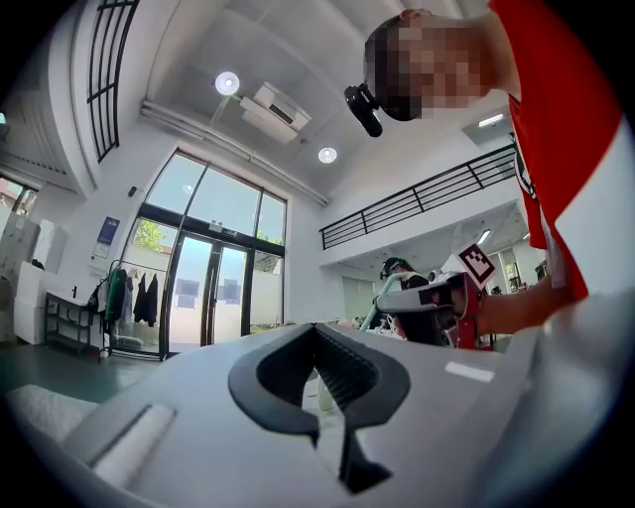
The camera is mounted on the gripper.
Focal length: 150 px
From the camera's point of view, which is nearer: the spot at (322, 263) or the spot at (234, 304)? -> That's the spot at (234, 304).
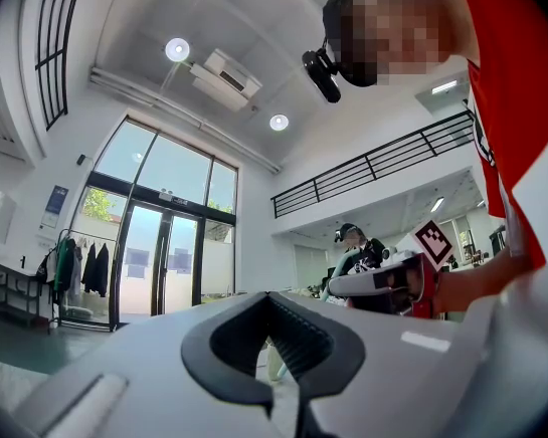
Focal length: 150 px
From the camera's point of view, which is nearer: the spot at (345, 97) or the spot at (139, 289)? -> That's the spot at (139, 289).
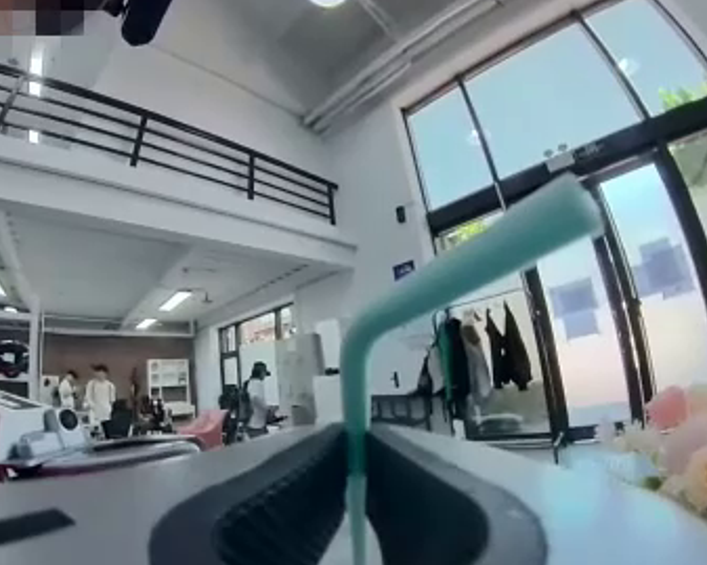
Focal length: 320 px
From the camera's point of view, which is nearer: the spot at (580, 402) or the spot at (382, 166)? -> That's the spot at (580, 402).
